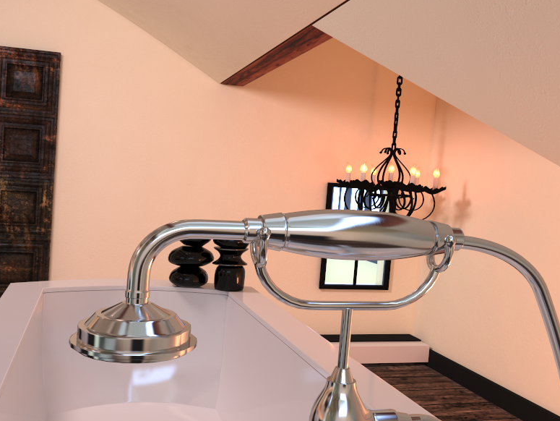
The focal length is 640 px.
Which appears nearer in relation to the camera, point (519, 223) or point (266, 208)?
point (519, 223)

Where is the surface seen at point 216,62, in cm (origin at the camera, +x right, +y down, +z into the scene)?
(-32, -74, 321)

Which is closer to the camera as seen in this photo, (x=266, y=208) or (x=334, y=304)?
(x=334, y=304)

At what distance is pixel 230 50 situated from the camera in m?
2.90

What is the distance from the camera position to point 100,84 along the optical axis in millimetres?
3383

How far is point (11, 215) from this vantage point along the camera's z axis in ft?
10.6

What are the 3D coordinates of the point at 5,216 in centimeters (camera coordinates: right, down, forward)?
(-139, 3, 322)

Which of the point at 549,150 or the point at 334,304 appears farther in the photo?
the point at 549,150

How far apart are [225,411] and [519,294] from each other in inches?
68.7

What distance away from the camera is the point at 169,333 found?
0.35 meters

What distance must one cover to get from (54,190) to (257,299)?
1.75 metres

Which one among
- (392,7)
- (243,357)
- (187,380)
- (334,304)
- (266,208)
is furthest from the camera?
(266,208)

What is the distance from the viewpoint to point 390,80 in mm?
3863

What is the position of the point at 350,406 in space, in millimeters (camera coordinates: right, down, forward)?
(44, 123, 400)

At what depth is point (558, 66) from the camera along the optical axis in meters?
1.28

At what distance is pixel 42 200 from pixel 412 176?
189 cm

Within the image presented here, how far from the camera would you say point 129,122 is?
344cm

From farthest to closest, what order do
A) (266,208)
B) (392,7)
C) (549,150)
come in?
(266,208), (392,7), (549,150)

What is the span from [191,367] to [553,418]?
5.51 feet

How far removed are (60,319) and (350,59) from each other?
7.95 feet

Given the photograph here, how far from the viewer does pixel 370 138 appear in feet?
12.6

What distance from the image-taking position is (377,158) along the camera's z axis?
3863mm

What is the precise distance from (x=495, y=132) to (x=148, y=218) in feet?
6.23
